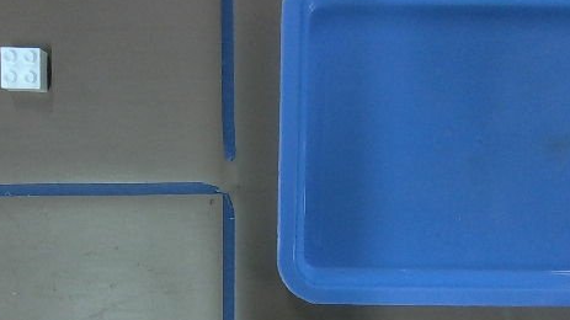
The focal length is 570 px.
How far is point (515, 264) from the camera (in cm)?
48.4
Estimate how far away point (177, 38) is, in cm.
46.8
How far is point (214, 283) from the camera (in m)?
0.493
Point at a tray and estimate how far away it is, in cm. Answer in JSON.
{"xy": [445, 97], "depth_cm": 46.8}
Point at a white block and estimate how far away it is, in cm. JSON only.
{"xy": [24, 64], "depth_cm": 45.4}
